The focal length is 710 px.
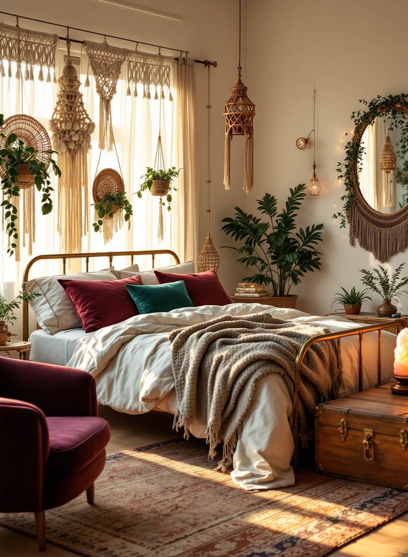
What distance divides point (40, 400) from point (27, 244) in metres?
2.28

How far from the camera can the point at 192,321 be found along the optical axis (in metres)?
4.52

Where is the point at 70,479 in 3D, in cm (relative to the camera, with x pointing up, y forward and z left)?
(-76, 270, 50)

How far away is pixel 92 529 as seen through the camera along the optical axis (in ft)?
9.28

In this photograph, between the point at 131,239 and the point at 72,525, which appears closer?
the point at 72,525

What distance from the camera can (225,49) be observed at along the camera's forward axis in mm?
6867

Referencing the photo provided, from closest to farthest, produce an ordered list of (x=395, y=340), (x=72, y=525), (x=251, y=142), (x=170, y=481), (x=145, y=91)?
(x=72, y=525), (x=170, y=481), (x=395, y=340), (x=251, y=142), (x=145, y=91)

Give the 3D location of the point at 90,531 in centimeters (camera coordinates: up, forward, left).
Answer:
(-100, 281, 45)

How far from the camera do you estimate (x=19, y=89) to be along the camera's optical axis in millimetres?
5164

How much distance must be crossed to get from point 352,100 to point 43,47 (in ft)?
8.78

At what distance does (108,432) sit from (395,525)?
48.4 inches

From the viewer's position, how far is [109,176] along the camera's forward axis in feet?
18.8

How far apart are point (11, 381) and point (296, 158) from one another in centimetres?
422

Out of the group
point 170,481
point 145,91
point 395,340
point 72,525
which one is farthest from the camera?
point 145,91

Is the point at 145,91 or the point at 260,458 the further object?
the point at 145,91

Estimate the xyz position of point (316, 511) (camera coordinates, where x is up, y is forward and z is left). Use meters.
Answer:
(-0.98, 3.01, -0.48)

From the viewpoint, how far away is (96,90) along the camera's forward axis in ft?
18.5

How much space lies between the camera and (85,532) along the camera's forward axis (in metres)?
2.80

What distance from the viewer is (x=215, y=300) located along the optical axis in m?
5.32

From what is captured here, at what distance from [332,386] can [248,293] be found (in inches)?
109

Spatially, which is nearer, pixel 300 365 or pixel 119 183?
pixel 300 365

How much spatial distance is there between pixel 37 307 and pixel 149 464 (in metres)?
1.66

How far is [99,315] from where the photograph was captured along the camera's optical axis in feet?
15.4
